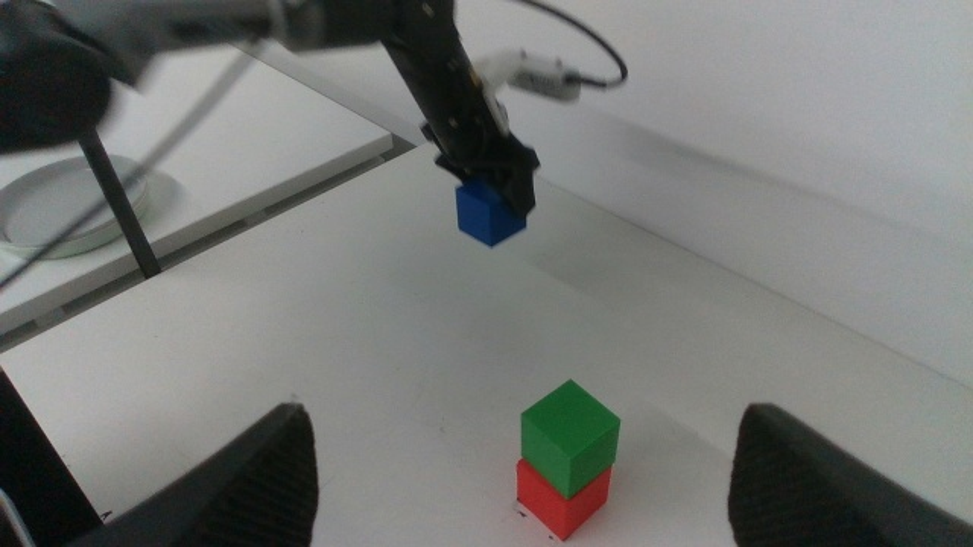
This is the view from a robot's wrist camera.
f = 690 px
Q: in the gripper frame, how should the end effector translate to align with the red cube at pixel <563, 514> (cm)? Round it.
right by 5 centimeters, down by 26 centimeters

